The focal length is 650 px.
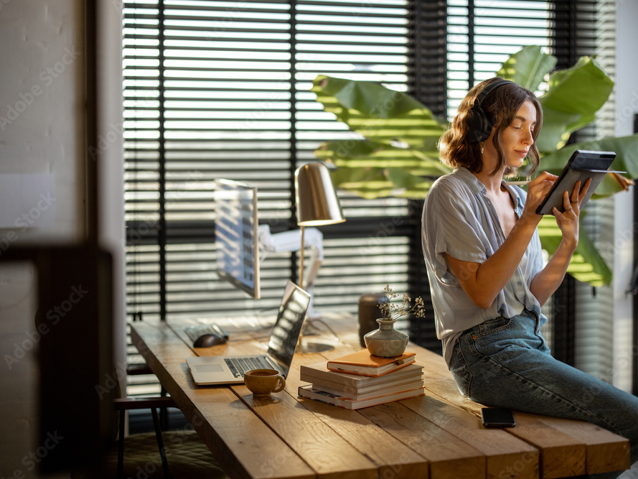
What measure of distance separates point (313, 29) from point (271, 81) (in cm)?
38

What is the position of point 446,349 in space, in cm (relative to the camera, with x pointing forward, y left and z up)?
(182, -36, -31)

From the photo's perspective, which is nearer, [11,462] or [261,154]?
[11,462]

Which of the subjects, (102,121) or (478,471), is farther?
(102,121)

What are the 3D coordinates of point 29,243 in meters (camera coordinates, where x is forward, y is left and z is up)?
(2.77, 1.24, -0.02)

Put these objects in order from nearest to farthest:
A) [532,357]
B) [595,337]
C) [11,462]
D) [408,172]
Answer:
[532,357]
[11,462]
[408,172]
[595,337]

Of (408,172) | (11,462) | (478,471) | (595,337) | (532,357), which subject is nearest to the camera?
(478,471)

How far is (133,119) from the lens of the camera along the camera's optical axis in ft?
10.6

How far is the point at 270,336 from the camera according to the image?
8.04 ft

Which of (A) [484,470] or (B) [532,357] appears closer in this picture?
(A) [484,470]

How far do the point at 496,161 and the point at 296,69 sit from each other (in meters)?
1.86

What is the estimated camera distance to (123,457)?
2023mm

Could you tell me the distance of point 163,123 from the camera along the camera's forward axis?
10.9 ft

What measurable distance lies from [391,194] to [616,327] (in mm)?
1593

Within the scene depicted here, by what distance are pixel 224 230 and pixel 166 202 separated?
0.58 metres

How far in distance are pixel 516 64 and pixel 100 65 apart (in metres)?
1.91

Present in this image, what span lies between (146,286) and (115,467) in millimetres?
1411

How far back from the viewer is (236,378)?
1.93 m

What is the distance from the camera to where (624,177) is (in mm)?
2719

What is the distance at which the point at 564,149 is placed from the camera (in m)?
2.99

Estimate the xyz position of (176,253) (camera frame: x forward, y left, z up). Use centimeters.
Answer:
(336, 74, -7)

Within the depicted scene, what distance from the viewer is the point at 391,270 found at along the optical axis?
12.1 feet

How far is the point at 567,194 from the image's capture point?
1.65m
